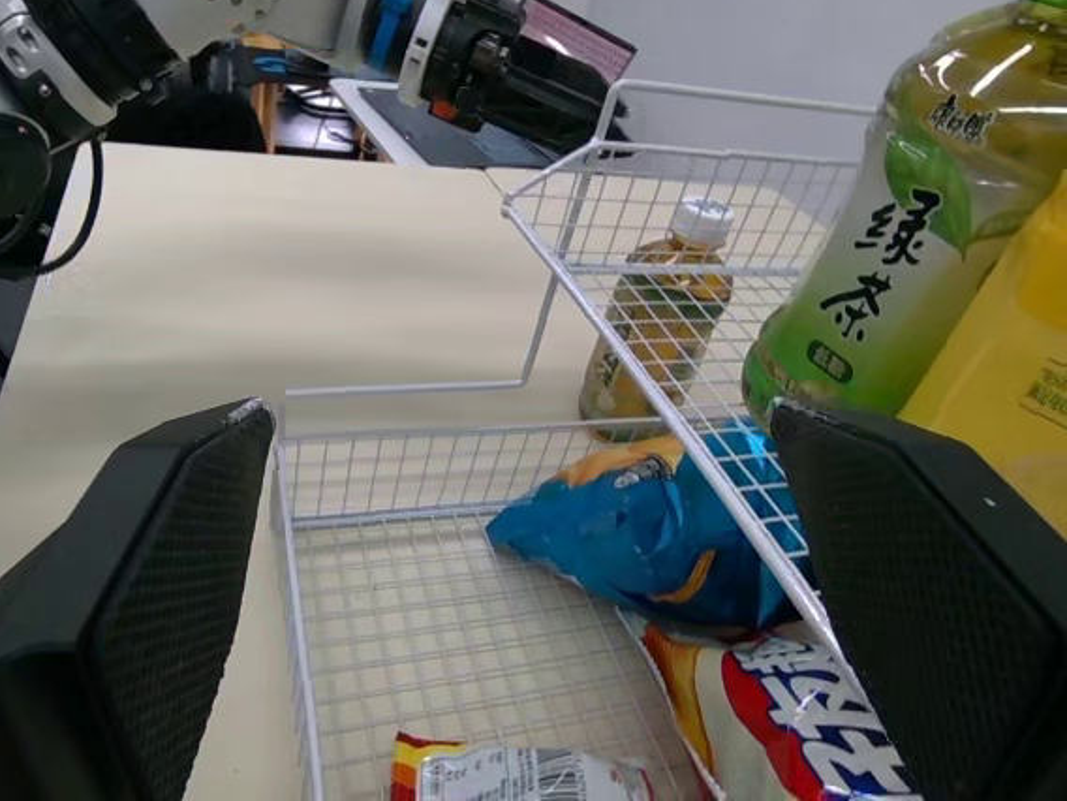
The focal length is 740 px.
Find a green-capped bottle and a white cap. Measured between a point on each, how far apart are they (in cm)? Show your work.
Green-capped bottle: pixel (964, 157), depth ≈ 17.7 cm
White cap: pixel (701, 219), depth ≈ 37.3 cm
Offset in the image plane ≈ 2.0 cm
Depth offset = 37.3 - 17.7 = 19.6 cm
Distance = sqrt(offset in the image plane^2 + depth offset^2) = sqrt(2.0^2 + 19.6^2) = 19.7 cm
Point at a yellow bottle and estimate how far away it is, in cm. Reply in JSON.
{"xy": [994, 388], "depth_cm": 15.4}
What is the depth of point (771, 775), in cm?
22.5
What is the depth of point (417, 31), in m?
0.331
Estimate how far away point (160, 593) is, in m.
0.066
